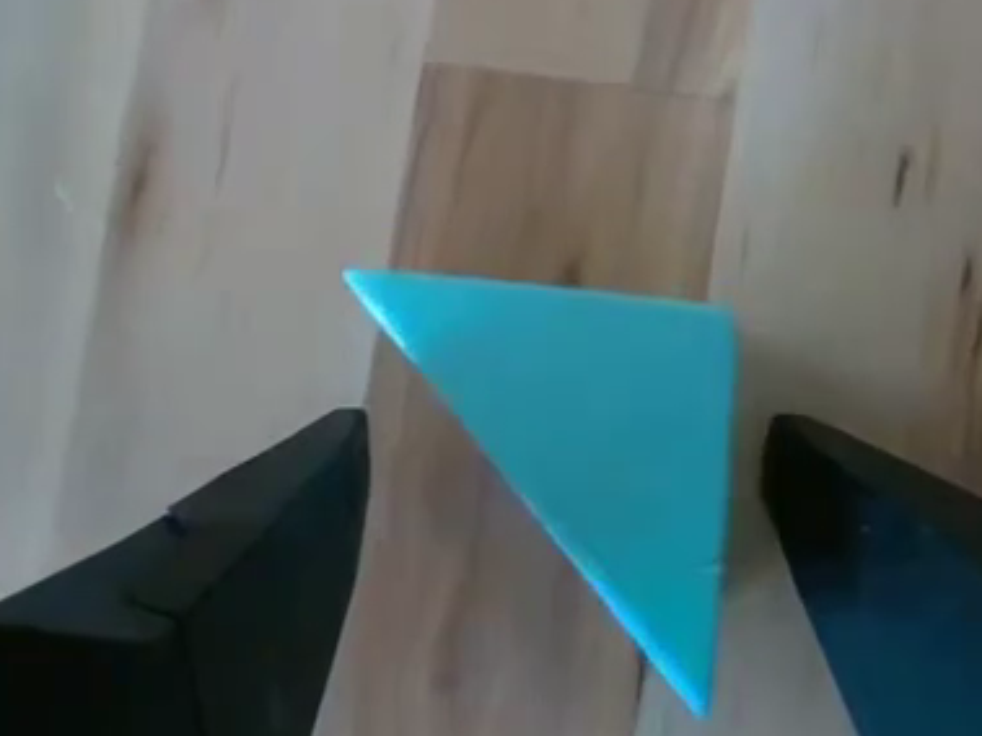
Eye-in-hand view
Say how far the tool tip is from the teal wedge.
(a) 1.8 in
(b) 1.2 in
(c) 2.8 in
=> b
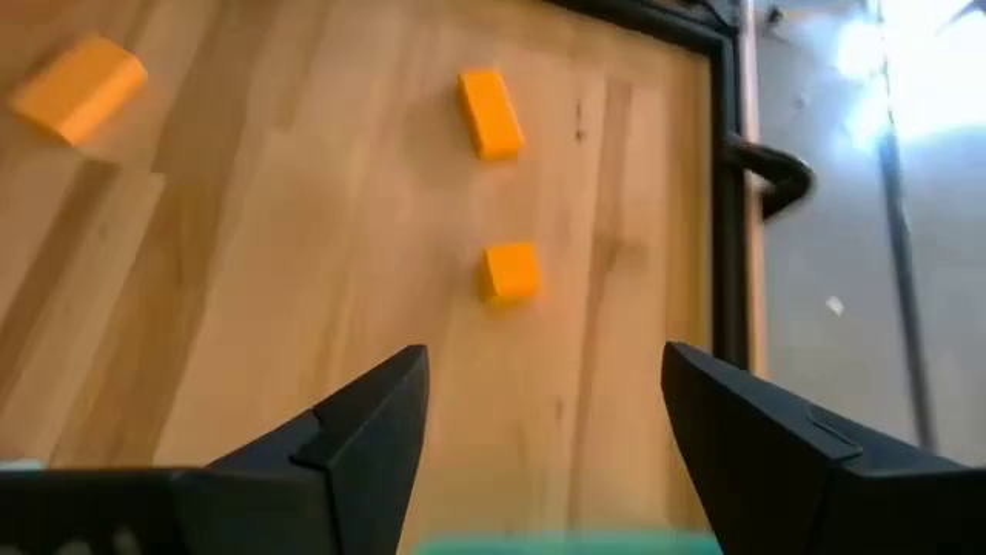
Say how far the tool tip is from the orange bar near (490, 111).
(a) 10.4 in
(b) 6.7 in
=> a
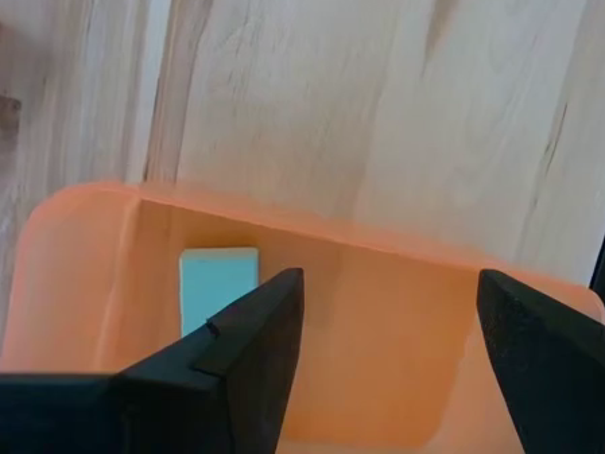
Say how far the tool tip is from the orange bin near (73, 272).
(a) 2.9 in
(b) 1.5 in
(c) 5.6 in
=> c
